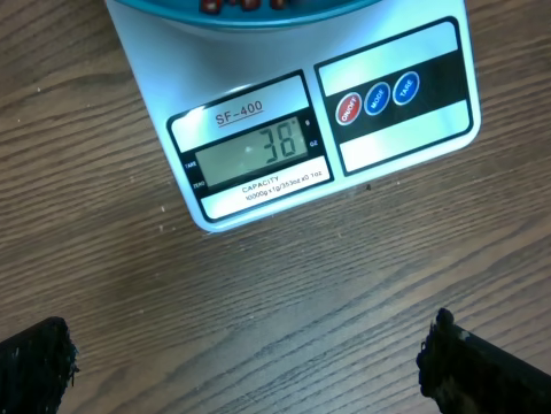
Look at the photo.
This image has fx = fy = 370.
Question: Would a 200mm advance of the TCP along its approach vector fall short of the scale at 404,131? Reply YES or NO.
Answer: NO

